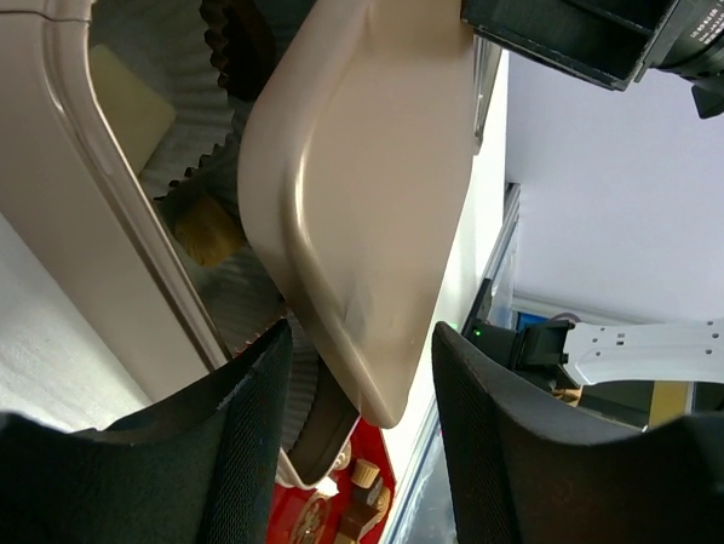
distance from camera to the crinkled paper cups at [224, 287]: 199 mm.
pixel [403, 521] camera depth: 550 mm.
pixel [367, 56] distance to camera: 121 mm.
estimated 3D distance, the crinkled paper cups at [224, 287] to pixel [156, 418]: 126 mm.
farther item, pixel [280, 262] vs pixel [493, 387]: Pixel [280, 262].
